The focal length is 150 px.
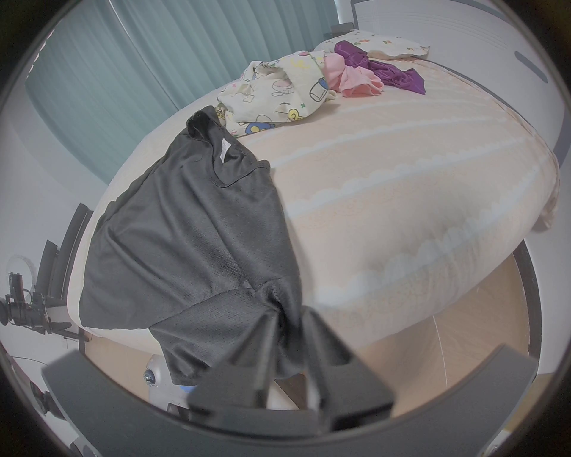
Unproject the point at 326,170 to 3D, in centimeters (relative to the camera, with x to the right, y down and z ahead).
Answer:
(4.2, -5.8, 14.6)

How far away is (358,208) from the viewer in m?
0.118

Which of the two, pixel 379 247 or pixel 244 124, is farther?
pixel 244 124

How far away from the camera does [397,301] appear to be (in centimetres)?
8.4

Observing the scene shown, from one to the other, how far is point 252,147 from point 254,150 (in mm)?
11

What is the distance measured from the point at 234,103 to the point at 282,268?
25.8 cm

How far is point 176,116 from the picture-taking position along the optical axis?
0.703 metres

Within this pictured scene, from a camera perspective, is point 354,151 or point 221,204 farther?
point 221,204

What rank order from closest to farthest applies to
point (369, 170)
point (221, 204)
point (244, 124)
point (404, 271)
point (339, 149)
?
point (404, 271), point (369, 170), point (339, 149), point (221, 204), point (244, 124)

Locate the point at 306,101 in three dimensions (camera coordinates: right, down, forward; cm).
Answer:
(2.9, -17.5, 17.4)

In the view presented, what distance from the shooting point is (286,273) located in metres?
0.132

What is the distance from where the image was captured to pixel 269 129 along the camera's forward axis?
0.224 m

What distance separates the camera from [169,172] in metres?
0.282

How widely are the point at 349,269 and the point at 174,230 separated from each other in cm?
23.5

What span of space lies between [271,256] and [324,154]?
12.2 cm

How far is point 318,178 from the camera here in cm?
14.5

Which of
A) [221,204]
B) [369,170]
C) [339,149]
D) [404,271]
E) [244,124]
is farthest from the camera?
[244,124]

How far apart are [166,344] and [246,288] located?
0.456 ft

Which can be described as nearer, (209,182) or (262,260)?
(262,260)

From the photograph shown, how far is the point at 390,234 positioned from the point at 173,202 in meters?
0.306

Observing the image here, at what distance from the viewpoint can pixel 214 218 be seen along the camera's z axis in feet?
0.599

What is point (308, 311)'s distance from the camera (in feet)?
0.352

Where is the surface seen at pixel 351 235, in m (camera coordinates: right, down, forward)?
(0.050, 0.005, 0.110)
